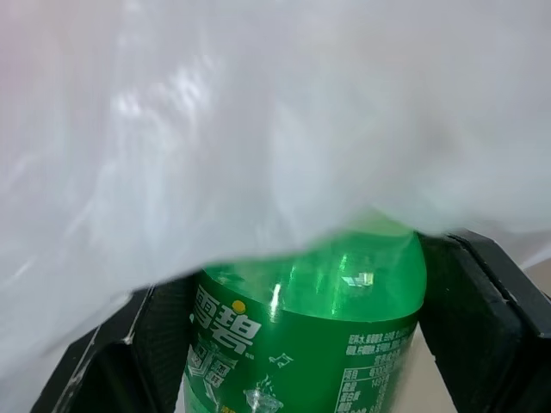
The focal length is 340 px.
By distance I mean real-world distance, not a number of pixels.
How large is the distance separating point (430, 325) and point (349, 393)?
1.01 inches

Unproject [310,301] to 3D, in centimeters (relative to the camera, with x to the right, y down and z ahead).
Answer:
(0.8, 2.0, 7.0)

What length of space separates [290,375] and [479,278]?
43 mm

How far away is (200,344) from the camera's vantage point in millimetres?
79

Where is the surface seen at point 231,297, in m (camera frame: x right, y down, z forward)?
(-0.008, 0.019, 0.072)

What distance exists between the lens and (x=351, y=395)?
0.074 meters

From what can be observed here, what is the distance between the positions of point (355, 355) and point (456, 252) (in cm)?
3.1

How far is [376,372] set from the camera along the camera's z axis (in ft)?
0.244

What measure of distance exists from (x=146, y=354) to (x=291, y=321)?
0.029 metres

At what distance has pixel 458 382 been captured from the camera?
71 millimetres

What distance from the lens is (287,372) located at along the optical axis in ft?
0.232

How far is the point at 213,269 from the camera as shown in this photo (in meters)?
0.076

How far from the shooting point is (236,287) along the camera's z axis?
0.073m

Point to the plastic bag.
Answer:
(258,129)

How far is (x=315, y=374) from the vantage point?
7.1 centimetres

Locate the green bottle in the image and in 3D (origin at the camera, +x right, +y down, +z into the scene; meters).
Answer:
(314, 317), at (0.009, 0.022, 0.068)

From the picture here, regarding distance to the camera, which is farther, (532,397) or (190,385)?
(190,385)
